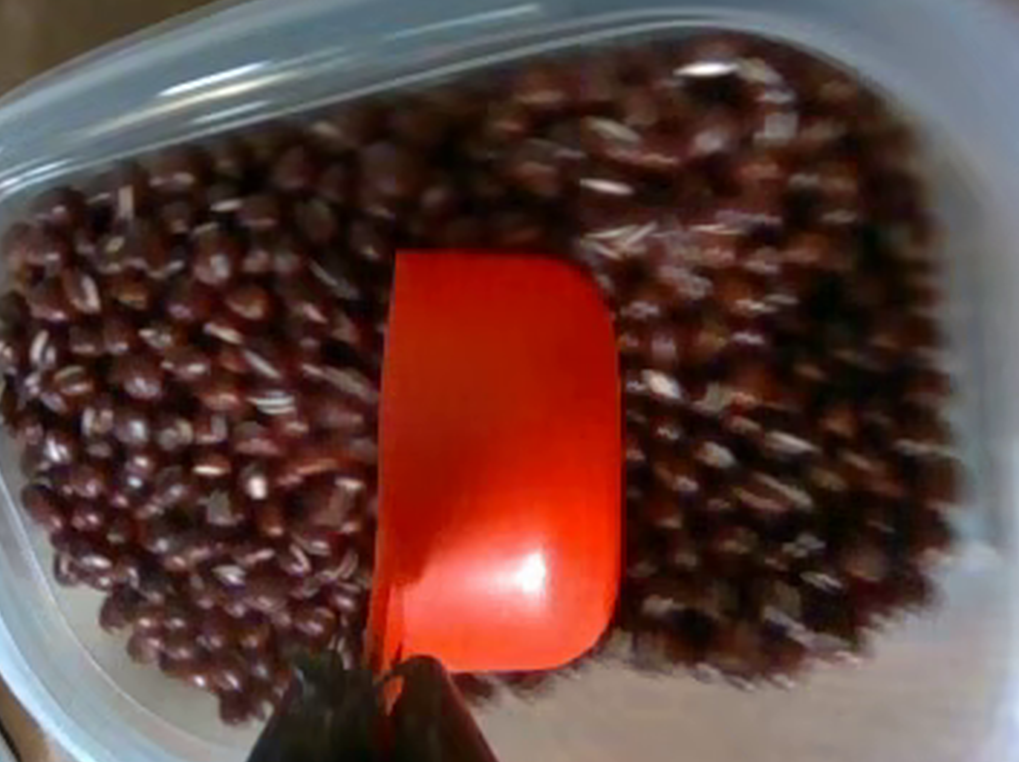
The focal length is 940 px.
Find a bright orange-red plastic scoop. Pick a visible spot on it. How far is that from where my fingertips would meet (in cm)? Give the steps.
Where the fingertips would meet: pixel (385, 699), depth ≈ 9.5 cm
Bright orange-red plastic scoop: pixel (495, 587), depth ≈ 11.2 cm
Forward = object depth - fingertip depth = 11.2 - 9.5 = 1.7 cm
Right of the fingertips ≈ 1.3 cm
Down from the fingertips ≈ -0.7 cm
Straight-line distance = √(forward² + right² + down²) = √(1.7² + 1.3² + (-0.7)²) = 2.3 cm
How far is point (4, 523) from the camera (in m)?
0.15
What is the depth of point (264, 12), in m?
0.10
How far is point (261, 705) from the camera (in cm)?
15.5
